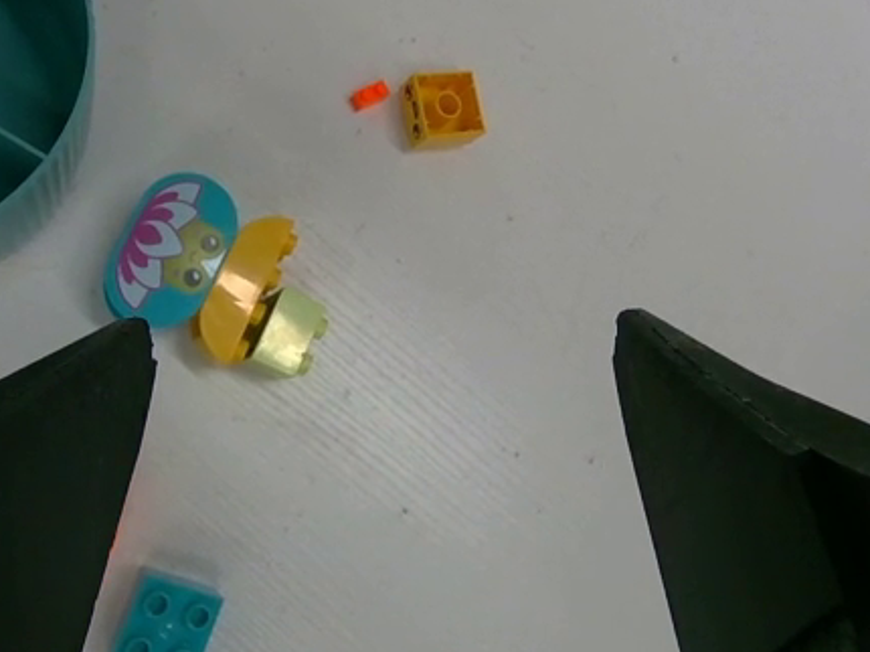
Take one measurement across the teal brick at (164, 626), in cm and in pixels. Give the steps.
Actual size ≈ 3.2 cm
Edge pixels: (126, 614), (208, 641)
Size in pixels = √((208 − 126)² + (641 − 614)²) = 86 px
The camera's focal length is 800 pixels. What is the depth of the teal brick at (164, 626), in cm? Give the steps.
Depth = focal length × actual size ÷ size in pixels = 800 × 3.2 ÷ 86 = 29.8 cm
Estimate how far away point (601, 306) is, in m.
0.409
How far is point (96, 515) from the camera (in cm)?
12.2
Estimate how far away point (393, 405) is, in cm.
35.8
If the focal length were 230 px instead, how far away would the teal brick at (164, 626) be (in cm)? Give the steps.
Depth = focal length × actual size ÷ size in pixels = 230 × 3.2 ÷ 86 = 8.6 cm
